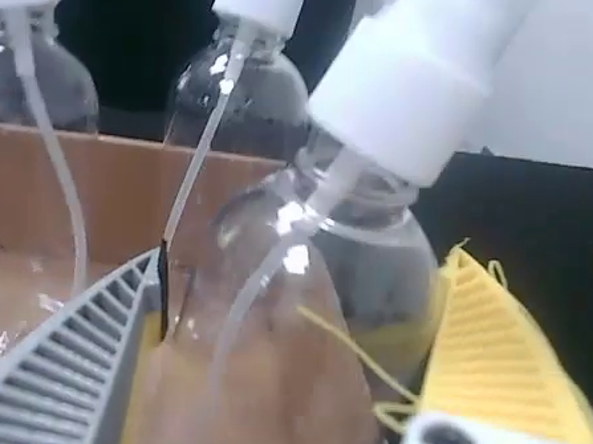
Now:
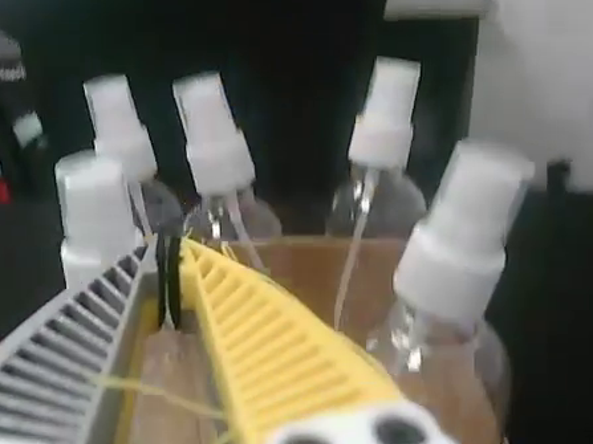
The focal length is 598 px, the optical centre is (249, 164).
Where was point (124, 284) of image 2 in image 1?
on the gripper
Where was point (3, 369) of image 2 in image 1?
on the gripper
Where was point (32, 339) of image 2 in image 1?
on the gripper
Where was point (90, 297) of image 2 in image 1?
on the gripper
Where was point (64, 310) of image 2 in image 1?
on the gripper
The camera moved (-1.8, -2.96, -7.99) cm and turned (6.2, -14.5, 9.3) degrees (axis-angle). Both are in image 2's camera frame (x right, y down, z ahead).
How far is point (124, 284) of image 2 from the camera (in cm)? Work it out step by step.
Match in image 1: it moves with the camera, so can't triangulate
Depth by eye ≈ 11.6 cm
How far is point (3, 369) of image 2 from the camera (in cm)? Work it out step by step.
Match in image 1: it moves with the camera, so can't triangulate
Depth by eye ≈ 8.8 cm
